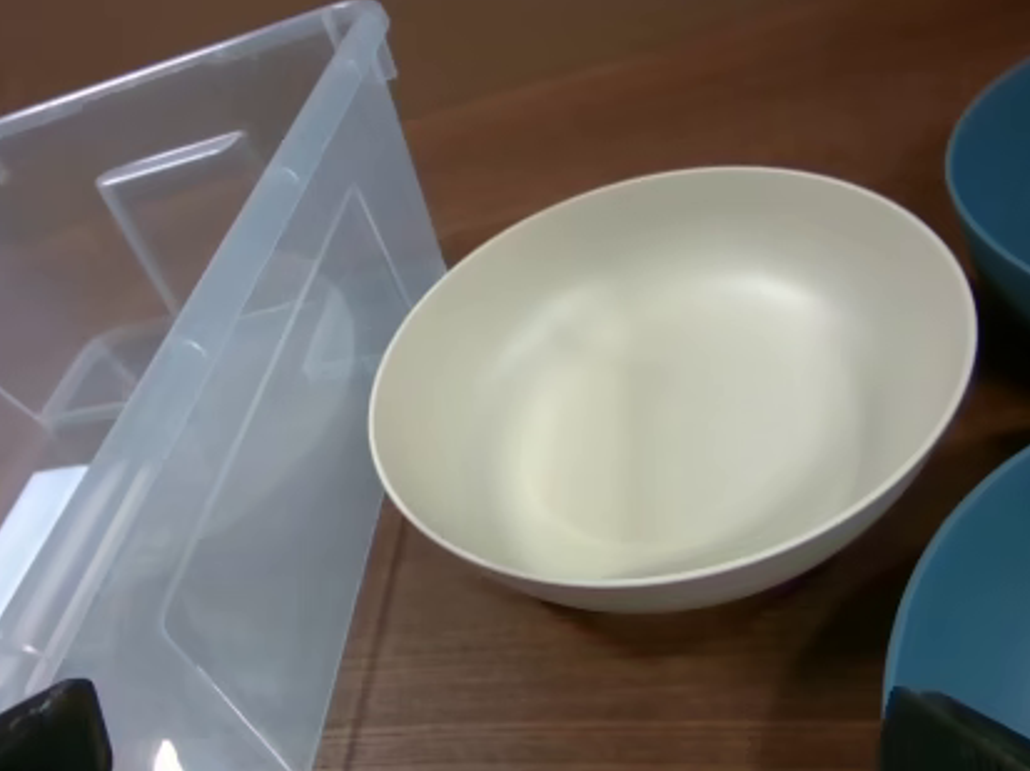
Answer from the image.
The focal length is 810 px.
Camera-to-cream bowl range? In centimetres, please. About 32.0 centimeters
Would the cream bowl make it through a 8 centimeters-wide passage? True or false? False
